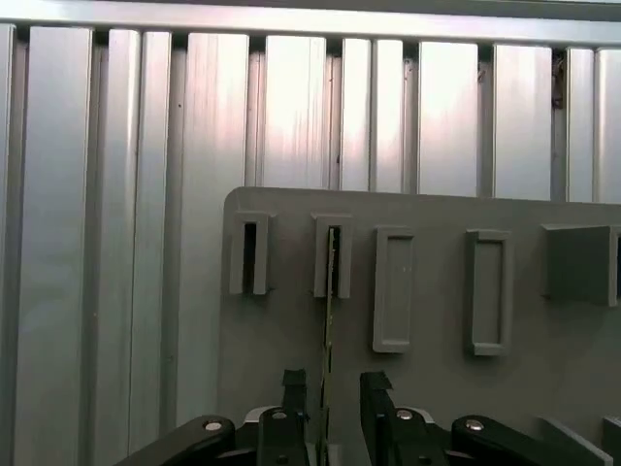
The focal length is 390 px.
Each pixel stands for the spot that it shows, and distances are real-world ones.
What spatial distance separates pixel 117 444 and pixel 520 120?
264 millimetres

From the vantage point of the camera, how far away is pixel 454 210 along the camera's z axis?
0.189 metres

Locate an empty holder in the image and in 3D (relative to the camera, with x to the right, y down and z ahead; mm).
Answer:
(393, 289), at (40, 24, 180)

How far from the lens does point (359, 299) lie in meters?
0.186

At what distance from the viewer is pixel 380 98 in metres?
0.198

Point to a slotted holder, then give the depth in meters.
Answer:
(332, 254), 0.166 meters

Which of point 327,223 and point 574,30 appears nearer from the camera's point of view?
point 327,223

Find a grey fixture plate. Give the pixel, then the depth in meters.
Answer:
(543, 389), 0.189 meters

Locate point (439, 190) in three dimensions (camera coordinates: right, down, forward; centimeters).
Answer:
(6.7, -2.4, 19.6)

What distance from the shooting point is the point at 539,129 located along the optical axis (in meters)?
0.200

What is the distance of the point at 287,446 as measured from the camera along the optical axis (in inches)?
3.69

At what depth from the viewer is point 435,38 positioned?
0.199 metres

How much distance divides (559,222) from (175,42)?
0.714ft

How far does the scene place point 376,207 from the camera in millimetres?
187

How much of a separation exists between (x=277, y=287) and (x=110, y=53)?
147mm

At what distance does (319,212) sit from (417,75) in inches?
3.56

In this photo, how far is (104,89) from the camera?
7.73 inches

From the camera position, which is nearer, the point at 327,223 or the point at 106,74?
the point at 327,223

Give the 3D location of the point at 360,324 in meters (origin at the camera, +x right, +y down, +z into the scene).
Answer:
(0.025, 0.042, 0.186)
